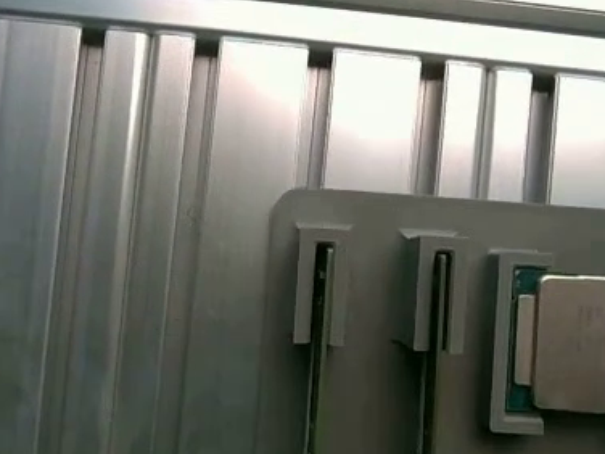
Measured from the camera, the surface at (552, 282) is 199 mm away.
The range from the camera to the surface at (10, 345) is 216 mm.
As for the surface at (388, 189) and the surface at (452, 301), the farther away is the surface at (388, 189).
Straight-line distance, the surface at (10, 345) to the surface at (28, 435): 32 mm.
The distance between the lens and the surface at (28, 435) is 215 mm.
